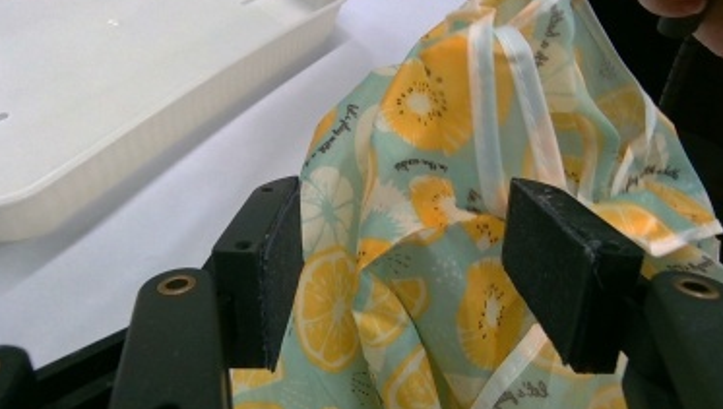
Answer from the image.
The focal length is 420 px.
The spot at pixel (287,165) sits 0.271 m from the camera.
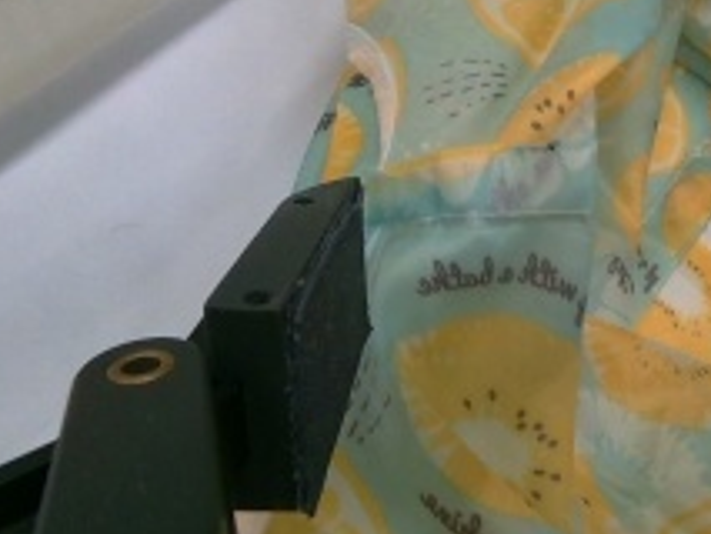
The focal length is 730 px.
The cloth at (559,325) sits 0.126 m from the camera.
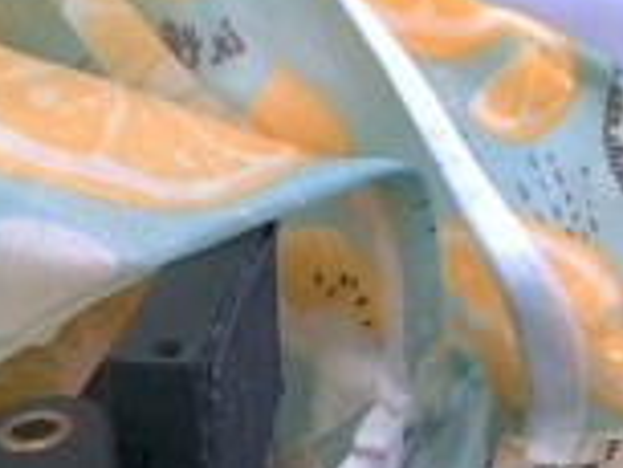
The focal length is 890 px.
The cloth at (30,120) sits 0.114 m from the camera.
